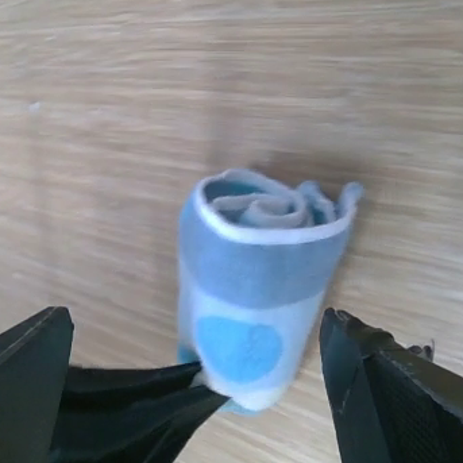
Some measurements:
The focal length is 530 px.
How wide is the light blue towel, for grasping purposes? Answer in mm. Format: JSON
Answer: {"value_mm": 69}
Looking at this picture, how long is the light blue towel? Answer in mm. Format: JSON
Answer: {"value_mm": 109}
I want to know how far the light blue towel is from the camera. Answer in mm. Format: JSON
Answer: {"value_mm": 210}
